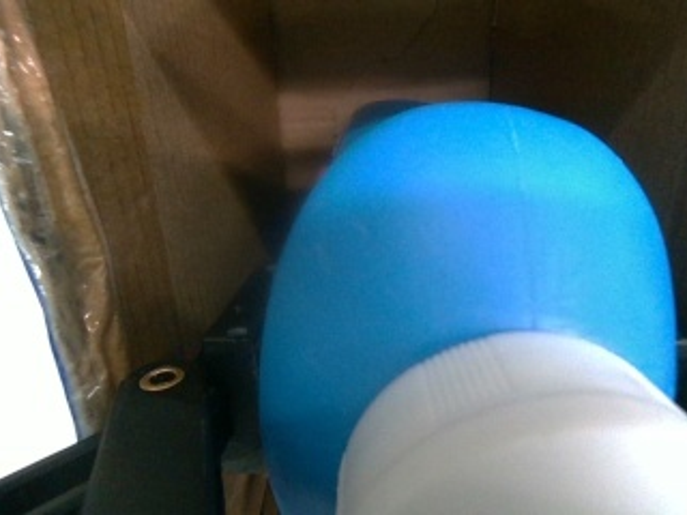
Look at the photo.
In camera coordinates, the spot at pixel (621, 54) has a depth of 9.7 cm.
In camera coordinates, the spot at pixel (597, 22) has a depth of 10.6 cm.
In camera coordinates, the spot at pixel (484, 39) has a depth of 18.8 cm.
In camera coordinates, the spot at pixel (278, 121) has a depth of 19.8 cm.
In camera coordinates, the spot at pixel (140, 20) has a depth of 7.6 cm.
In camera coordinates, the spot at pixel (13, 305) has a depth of 25.5 cm.
